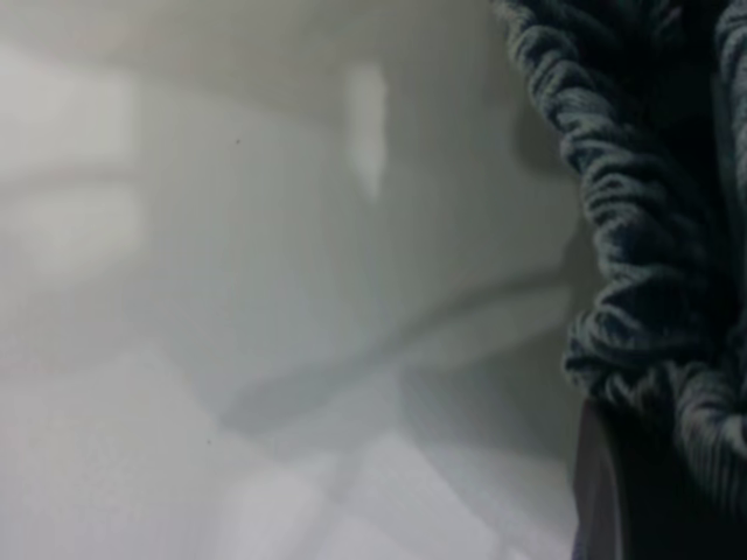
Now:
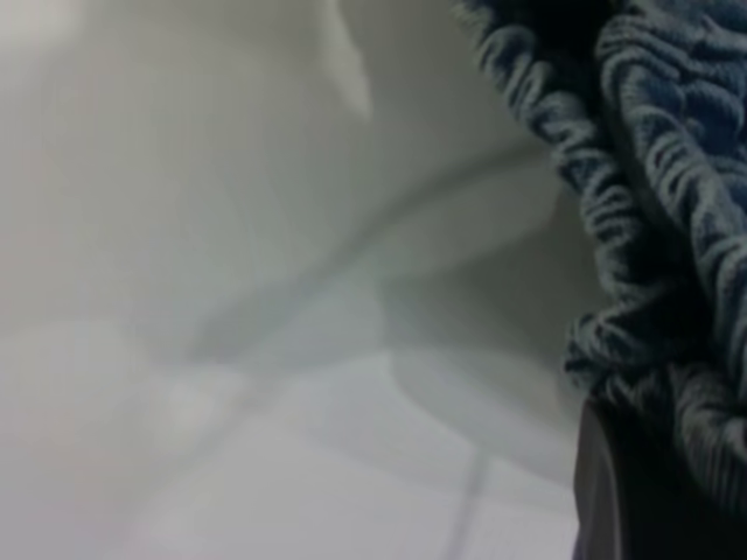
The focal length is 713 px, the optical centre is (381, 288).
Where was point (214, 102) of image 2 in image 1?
[285, 269]
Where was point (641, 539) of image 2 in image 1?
on the gripper
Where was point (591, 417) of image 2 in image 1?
on the gripper
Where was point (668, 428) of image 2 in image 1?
on the gripper
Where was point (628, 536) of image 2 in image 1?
on the gripper
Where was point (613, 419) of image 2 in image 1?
on the gripper
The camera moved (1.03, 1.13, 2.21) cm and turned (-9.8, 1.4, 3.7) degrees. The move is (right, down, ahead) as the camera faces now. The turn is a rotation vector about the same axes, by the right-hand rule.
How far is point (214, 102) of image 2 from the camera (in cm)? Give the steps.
Match in image 1: (285, 269)
Lens distortion: small
Without the rotation = (285, 269) rotated by (9.8, -1.4, -3.7) degrees = (260, 152)
Parallax in y = 152 - 102 = 50 px
Pixels from centre = 152 - 288 = -136 px
Depth = (focal length * move down - pixels from centre * move ahead) / parallax = (713 * 1.13 - (-136) * 2.21) / 50 = (805.69 - (-300.56)) / 50 = 1106.25 / 50 = 22.1 cm
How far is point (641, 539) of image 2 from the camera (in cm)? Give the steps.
Match in image 1: it moves with the camera, so can't triangulate
Estimated depth ~ 8.5 cm
